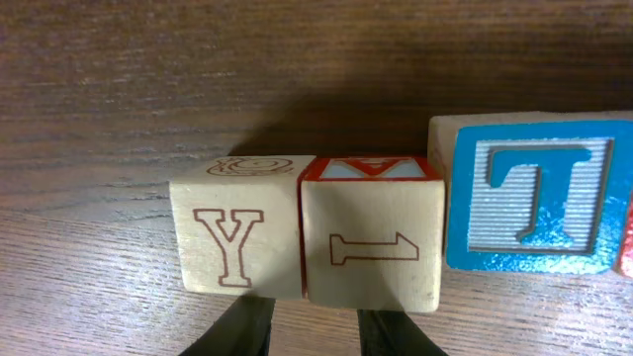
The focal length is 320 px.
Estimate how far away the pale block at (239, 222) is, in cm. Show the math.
True size ≈ 3.0 cm
Edge pixels: (174, 217), (299, 227)
Size in pixels = √((299 - 174)² + (227 - 217)²) = 125 px
Depth = focal length × true size / size in pixels = 320 × 3.0 / 125 = 7.7 cm
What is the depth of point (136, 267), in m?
0.120
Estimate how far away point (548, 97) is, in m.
0.083
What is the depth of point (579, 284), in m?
0.093
